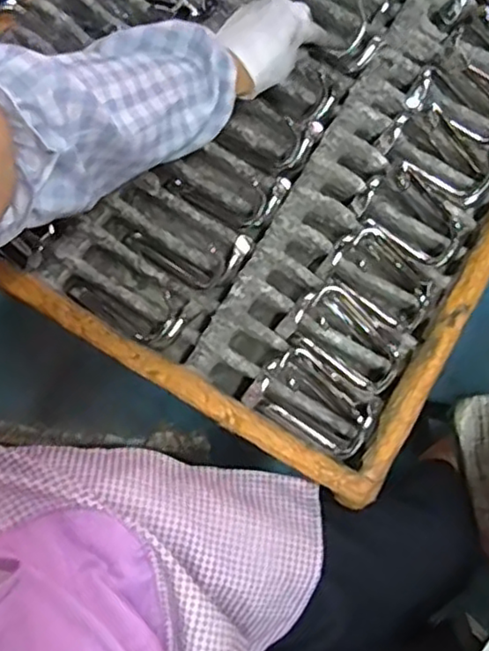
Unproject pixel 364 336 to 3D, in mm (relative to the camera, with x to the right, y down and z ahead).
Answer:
(120, 10, 642)

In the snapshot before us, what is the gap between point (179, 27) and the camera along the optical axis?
511 millimetres

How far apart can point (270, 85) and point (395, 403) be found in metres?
0.316

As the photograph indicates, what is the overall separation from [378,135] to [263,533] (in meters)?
0.390

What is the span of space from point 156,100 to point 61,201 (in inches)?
4.49

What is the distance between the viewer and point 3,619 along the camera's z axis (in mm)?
297

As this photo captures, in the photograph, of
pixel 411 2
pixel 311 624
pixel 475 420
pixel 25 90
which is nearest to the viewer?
pixel 25 90

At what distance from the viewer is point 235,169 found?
64.4 centimetres

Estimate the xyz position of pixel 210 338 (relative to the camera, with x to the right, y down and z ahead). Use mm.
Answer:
(-30, 10, 593)

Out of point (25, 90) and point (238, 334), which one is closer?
point (25, 90)

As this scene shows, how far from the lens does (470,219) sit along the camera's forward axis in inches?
25.01

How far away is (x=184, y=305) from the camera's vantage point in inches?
25.02

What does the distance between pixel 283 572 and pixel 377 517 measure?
9.8 cm

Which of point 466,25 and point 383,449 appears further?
point 466,25

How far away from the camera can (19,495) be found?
18.93 inches

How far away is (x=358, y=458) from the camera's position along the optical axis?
57.5 cm

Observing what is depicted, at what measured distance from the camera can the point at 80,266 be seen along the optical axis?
0.605 m

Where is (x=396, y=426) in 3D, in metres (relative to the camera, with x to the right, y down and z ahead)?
(0.134, 0.088, 0.576)

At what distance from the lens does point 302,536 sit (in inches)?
21.99

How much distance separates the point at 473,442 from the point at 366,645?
370 millimetres

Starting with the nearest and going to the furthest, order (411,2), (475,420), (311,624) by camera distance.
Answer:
(311,624), (411,2), (475,420)

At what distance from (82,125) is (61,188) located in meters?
0.044

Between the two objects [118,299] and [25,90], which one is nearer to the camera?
[25,90]
